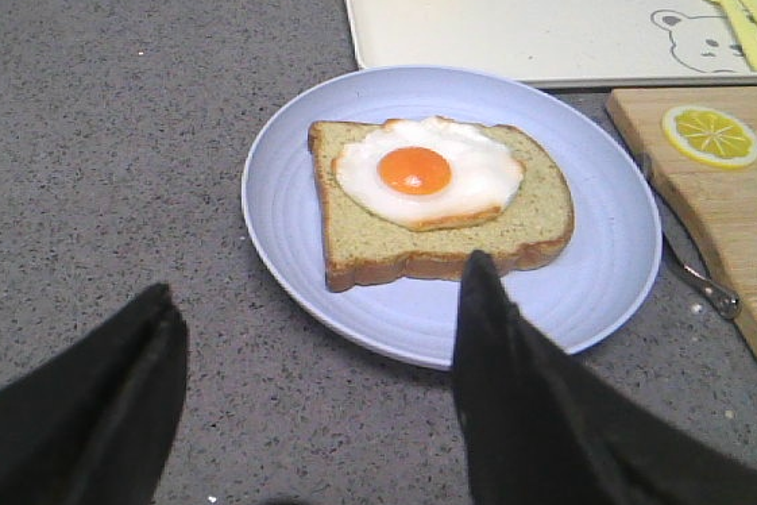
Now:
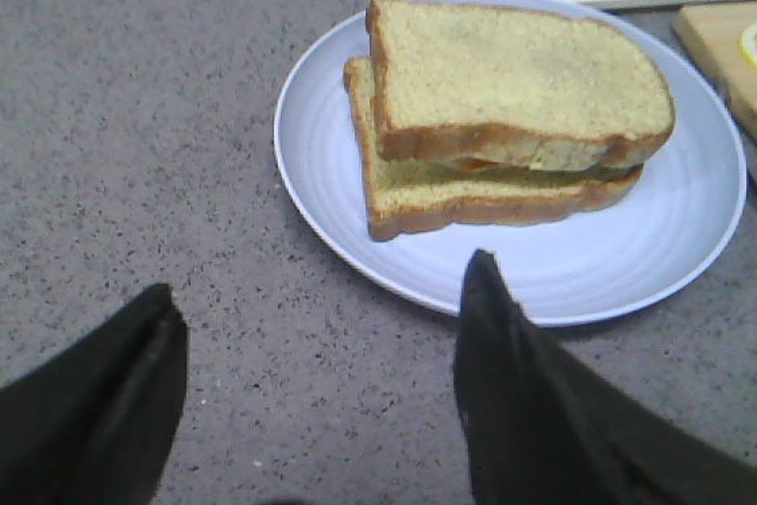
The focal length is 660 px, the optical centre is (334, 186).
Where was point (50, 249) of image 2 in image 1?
[22, 291]
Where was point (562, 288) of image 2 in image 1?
hidden
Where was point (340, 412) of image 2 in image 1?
[292, 451]
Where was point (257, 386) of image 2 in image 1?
[214, 426]
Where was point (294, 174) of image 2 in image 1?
[259, 227]
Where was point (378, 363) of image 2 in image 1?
[329, 406]
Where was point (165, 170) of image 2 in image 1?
[136, 220]
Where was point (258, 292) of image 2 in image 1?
[220, 337]
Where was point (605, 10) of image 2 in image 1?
[545, 89]
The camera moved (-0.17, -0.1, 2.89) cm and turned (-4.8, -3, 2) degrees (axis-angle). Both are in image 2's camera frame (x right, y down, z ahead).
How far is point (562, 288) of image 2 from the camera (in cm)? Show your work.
In image 1: hidden, so can't triangulate
Estimated depth ≈ 29.9 cm
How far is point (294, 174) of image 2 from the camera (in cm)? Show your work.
In image 1: (259, 227)
Lens distortion: small
Without the rotation = (259, 227) rotated by (4.8, 3, -2) degrees = (294, 174)
Parallax in x = 294 - 294 = 0 px, too small to triangulate
Estimated depth ≈ 32.0 cm
